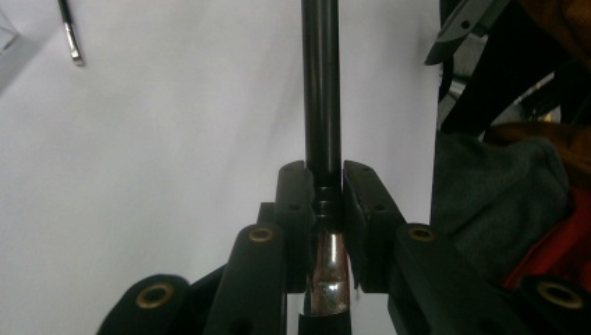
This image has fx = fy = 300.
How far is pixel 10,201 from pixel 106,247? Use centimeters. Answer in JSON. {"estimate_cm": 5.8}
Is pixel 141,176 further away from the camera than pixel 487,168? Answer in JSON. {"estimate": false}
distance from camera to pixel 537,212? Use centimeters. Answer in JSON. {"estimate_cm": 26.6}
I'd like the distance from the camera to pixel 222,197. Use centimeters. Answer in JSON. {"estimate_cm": 19.1}
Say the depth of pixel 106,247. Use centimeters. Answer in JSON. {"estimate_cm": 16.5}
